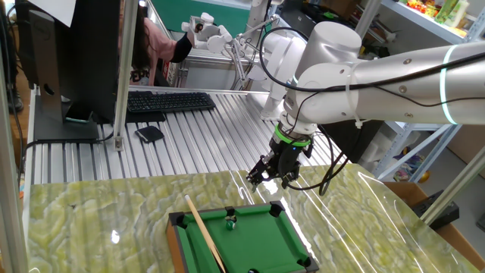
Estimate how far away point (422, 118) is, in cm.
44.8
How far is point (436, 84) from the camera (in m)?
0.410
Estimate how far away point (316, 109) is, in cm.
55.2
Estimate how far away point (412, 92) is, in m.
0.432
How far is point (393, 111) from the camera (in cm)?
46.5
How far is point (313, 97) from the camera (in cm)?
55.2
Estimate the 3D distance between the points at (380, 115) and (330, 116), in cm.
7.7
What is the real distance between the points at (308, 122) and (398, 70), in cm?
30.8
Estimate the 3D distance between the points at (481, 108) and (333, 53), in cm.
28.5
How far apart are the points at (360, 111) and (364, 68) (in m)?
0.062
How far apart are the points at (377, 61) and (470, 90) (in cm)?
13.5
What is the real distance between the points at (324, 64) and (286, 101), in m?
0.214
